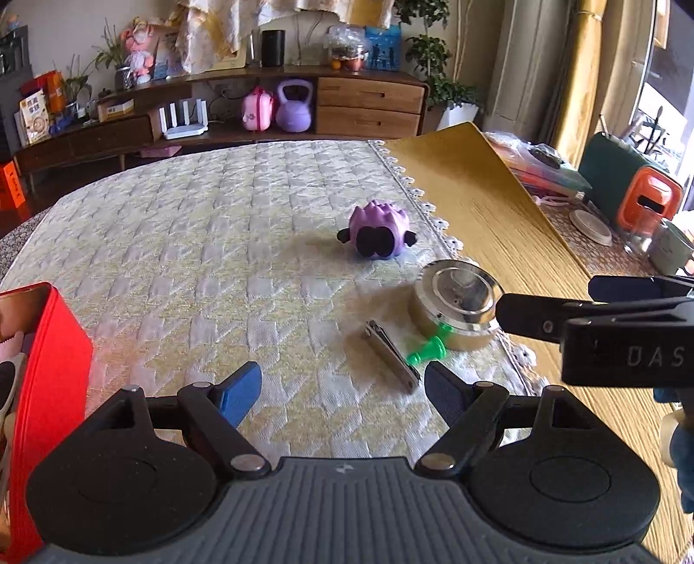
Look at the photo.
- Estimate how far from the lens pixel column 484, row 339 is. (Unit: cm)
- The estimated depth of pixel column 484, row 339 from the camera is 21.7cm.
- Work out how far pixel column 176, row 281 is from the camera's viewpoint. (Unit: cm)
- Pixel column 176, row 281 sits 25.0cm from the camera.
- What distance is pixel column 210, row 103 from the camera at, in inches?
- Relative to the camera, pixel column 210, row 103 sits at a depth of 59.4in.
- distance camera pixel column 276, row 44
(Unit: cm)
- In this image, the depth of pixel column 276, row 44 is roughly 128.4cm.
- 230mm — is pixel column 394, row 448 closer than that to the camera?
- yes
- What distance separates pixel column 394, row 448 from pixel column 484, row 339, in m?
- As the crow flies, pixel column 394, row 448 to pixel column 484, row 339 is 0.102m.
